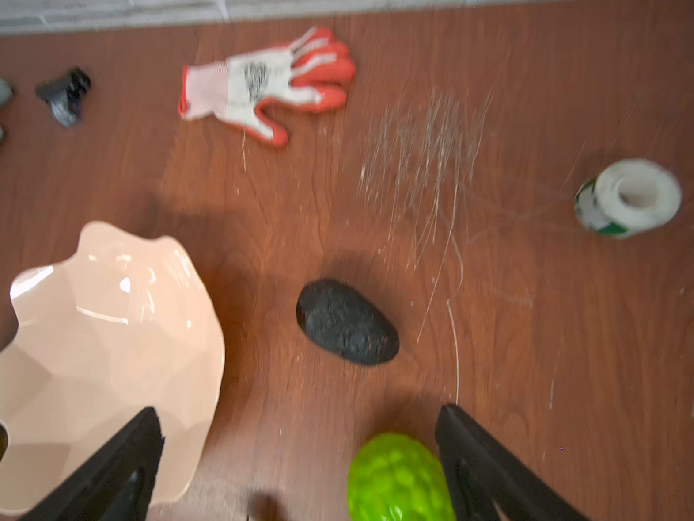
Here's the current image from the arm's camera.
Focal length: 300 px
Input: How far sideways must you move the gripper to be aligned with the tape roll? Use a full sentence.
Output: For the fingers to line up with the tape roll, the hand should shift 0.249 metres right.
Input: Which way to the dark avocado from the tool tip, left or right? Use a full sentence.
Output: To reach the dark avocado, the hand has to go right.
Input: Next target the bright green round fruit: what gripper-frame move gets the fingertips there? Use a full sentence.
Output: The displacement from the fingertips to the bright green round fruit in the end-effector frame is 0.060 metres right, 0.124 metres down and 0.052 metres forward.
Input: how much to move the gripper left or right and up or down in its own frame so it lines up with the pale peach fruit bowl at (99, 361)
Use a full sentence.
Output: In the tool frame, pointing the fingers straight at the pale peach fruit bowl at (99, 361) calls for a shift of 0.227 metres left and 0.155 metres down.
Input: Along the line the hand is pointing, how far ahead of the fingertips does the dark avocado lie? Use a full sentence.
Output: Depth-wise, along the approach, the dark avocado lies in front of the fingers by 0.127 metres.
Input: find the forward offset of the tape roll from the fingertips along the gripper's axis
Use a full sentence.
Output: Measured along the approach axis, the fingertips are short of the tape roll by 0.166 metres.
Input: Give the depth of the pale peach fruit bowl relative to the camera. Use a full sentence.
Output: From the viewpoint of this photo, the pale peach fruit bowl is 0.326 metres away.
